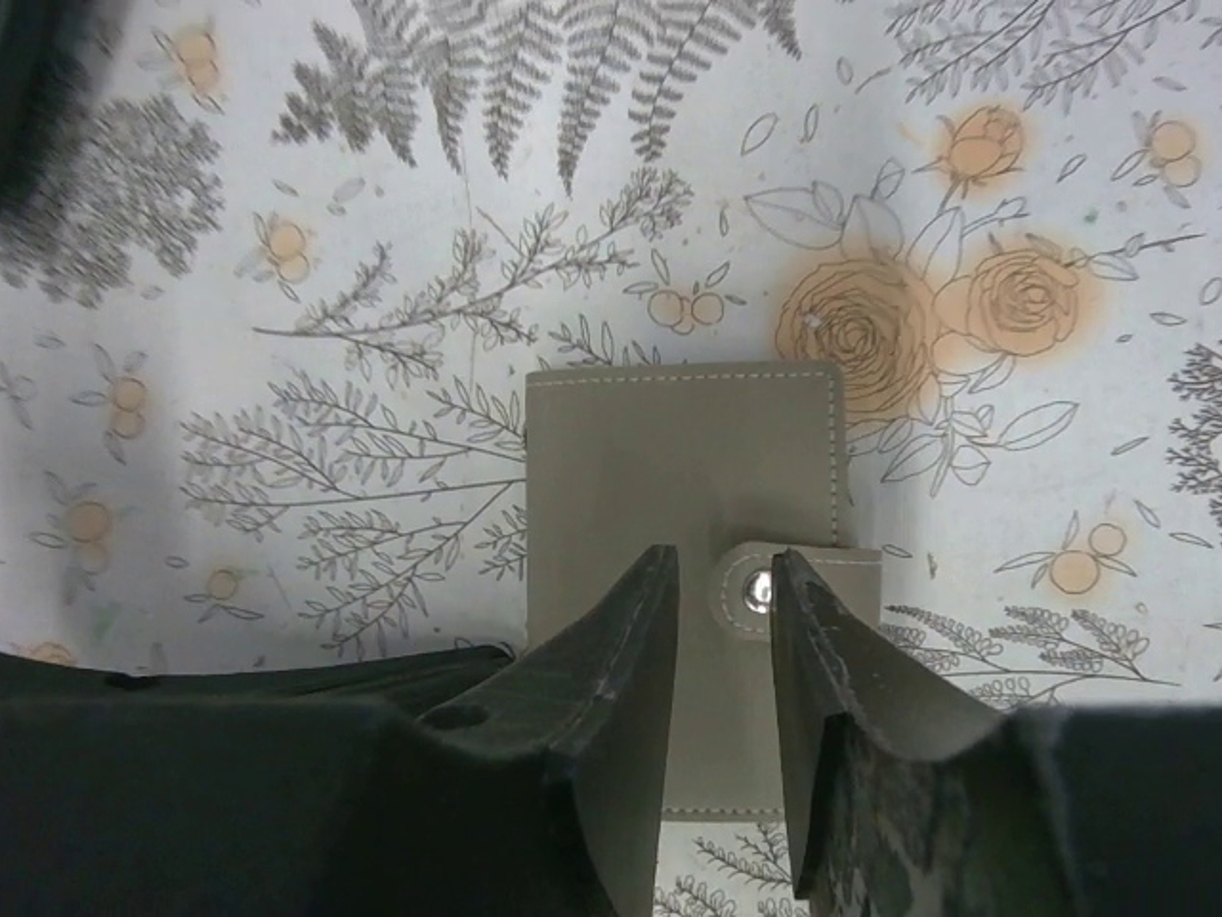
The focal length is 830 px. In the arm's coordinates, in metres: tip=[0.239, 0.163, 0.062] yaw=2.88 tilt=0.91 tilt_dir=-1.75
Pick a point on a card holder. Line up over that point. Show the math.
Card holder: at (682, 453)
Going straight down, the gripper lands at: (743, 554)
Gap right in the image ≈ -0.014 m
Gap up in the image ≈ 0.023 m
Image right, in the arm's axes = (cos(yaw), sin(yaw)) = (cos(2.88), sin(2.88)) = (-0.966, 0.259)
Image up, in the arm's axes = (-sin(yaw), cos(yaw)) = (-0.259, -0.966)
Move = gap right × image right + gap up × image up = -0.014 × (-0.966, 0.259) + 0.023 × (-0.259, -0.966) = (0.008, -0.026) m
Goal = tip + move = (0.239, 0.163) + (0.008, -0.026) = (0.247, 0.137) m
Distance to move = √(0.008² + (-0.026)²) = 0.027 m
Lined up to begin with (within 0.02 m)? 0.027 ≥ 0.02, so no
